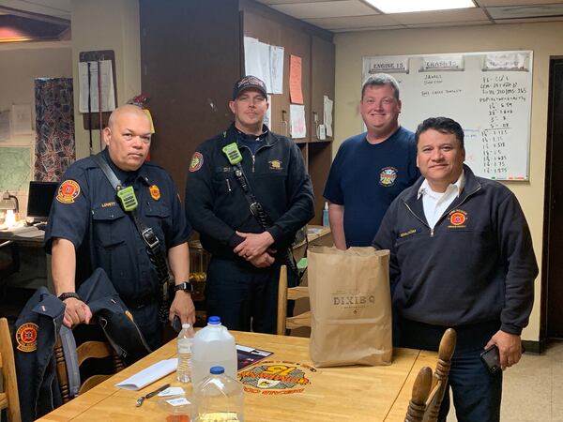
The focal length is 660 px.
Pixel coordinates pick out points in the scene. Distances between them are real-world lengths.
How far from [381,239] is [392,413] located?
79cm

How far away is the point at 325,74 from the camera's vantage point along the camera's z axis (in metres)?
4.67

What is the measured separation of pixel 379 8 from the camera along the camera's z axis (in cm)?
384

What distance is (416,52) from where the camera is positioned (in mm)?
4680

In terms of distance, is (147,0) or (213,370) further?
(147,0)

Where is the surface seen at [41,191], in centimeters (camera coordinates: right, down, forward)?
(-201, -16, 555)

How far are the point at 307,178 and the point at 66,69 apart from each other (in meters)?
3.29

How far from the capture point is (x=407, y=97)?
4723 millimetres

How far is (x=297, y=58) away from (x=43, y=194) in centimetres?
267

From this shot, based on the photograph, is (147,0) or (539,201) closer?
(147,0)

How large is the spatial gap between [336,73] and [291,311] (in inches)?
87.8

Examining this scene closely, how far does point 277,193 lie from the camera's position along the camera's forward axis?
3.06m

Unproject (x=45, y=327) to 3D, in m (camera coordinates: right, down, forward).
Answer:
(-0.70, 0.34, 1.96)

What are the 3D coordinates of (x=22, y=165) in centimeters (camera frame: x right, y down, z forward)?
(-229, -40, 584)

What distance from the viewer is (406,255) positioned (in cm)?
224

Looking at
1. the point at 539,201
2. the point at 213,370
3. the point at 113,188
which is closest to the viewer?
the point at 213,370

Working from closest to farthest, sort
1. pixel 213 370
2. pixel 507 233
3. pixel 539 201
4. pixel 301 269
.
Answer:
pixel 213 370 → pixel 507 233 → pixel 301 269 → pixel 539 201

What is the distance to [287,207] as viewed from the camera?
3137 mm

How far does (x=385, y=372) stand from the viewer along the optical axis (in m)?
2.00

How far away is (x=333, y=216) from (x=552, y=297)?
250cm

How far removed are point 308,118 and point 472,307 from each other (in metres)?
2.43

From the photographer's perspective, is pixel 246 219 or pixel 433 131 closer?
pixel 433 131

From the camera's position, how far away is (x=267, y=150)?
3.07 metres
